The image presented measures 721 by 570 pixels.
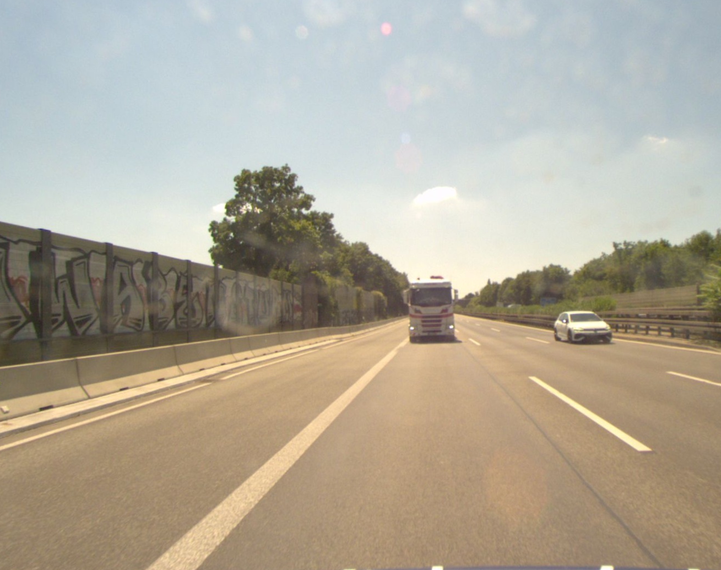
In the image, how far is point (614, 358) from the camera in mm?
15859

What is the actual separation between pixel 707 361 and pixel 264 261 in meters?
30.0

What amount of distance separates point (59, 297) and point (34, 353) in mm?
1349

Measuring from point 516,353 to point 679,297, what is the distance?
50207mm

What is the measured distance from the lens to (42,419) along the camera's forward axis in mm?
9049

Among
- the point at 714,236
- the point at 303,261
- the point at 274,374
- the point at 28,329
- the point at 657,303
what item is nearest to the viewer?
the point at 28,329

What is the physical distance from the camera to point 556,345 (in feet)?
75.1

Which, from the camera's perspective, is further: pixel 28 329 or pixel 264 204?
pixel 264 204

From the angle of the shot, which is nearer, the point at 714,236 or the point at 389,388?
the point at 389,388

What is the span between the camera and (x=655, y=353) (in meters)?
17.0

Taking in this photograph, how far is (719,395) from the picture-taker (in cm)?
837

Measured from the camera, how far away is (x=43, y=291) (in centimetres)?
1123

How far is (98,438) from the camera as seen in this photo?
25.6ft

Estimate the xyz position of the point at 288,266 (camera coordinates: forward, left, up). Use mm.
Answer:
(44132, 5678, 1402)

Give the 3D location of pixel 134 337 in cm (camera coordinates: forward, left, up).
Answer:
(1404, 571, -141)

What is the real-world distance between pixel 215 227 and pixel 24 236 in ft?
94.3

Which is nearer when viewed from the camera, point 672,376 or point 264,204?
point 672,376

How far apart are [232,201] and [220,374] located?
2628cm

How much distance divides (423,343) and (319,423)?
18596 millimetres

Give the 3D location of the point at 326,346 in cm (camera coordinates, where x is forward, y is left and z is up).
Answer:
(2734, 163, -336)

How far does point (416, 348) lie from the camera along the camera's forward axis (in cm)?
2254

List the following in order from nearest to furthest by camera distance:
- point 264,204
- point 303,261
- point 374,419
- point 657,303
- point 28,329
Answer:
1. point 374,419
2. point 28,329
3. point 264,204
4. point 303,261
5. point 657,303

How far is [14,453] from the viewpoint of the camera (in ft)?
23.6
